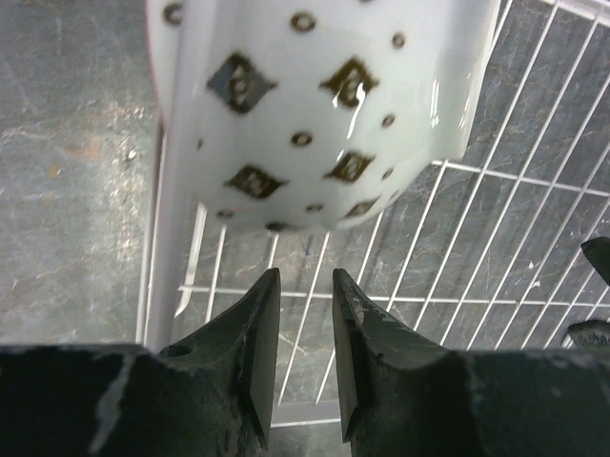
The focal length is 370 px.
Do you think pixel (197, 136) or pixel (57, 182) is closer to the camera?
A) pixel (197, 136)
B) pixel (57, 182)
A)

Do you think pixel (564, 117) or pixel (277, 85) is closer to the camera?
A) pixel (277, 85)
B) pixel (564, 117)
A)

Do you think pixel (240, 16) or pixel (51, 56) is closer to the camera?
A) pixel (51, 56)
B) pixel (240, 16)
B)

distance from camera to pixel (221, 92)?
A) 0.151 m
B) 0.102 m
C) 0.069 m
C)

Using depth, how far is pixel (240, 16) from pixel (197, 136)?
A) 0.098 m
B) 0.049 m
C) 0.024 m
C)

